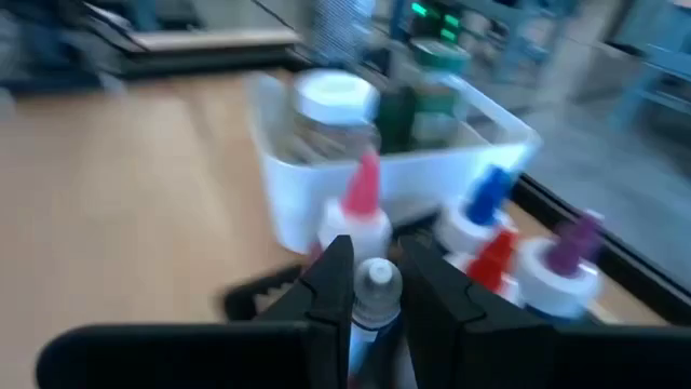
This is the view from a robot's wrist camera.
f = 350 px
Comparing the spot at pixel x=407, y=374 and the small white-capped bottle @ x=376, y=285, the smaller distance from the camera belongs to the small white-capped bottle @ x=376, y=285.
